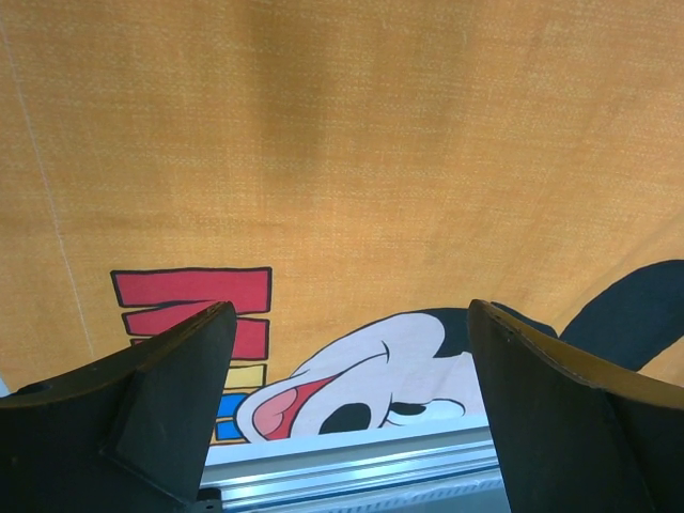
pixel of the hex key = can't see any hex key
cloth (x, y) = (x=374, y=140)
farther-by the aluminium rail @ (x=353, y=470) vs point (x=107, y=131) = 25 centimeters
point (x=664, y=251) compared to point (x=388, y=423), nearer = point (x=664, y=251)
